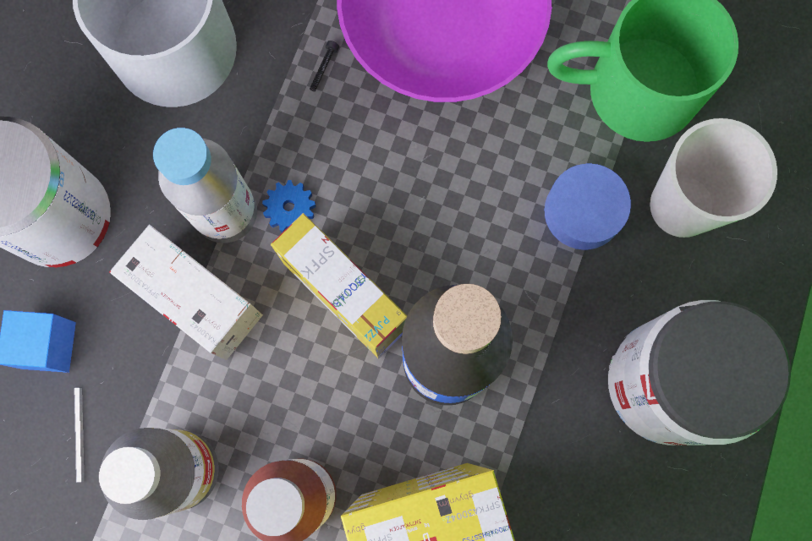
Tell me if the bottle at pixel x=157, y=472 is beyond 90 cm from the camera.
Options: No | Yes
No
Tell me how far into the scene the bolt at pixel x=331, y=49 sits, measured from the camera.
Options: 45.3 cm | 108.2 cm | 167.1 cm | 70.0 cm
70.0 cm
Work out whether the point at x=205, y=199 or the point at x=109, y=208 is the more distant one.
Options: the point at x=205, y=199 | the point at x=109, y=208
the point at x=109, y=208
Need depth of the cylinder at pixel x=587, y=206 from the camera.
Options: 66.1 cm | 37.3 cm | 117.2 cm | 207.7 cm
66.1 cm
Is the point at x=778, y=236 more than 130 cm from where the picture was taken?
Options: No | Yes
No
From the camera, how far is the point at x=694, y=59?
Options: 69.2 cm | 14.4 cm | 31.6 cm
69.2 cm
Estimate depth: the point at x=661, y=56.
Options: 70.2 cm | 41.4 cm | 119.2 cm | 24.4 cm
70.2 cm
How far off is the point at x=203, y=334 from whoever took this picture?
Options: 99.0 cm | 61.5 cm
61.5 cm
